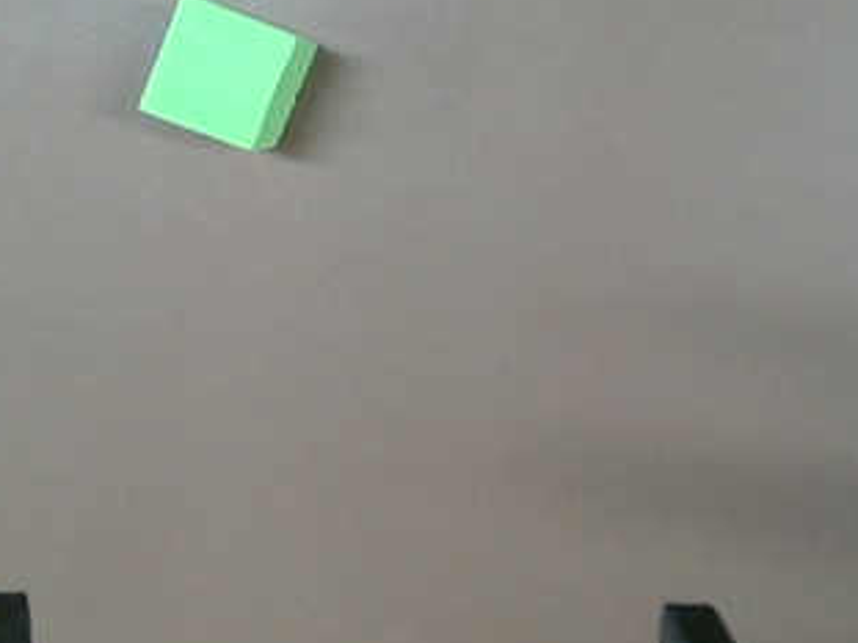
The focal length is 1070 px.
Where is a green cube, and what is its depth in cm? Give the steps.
Location: (230, 70)
Edge pixels: (206, 133), (250, 17)
Apparent size = √((250 - 206)² + (133 - 17)²) = 124 px
Real size ≈ 5.9 cm
Distance = focal length · real size / apparent size = 1070 · 5.9 / 124 = 50.9 cm
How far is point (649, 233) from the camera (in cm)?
56.0
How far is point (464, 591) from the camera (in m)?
0.593
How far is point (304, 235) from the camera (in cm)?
57.5
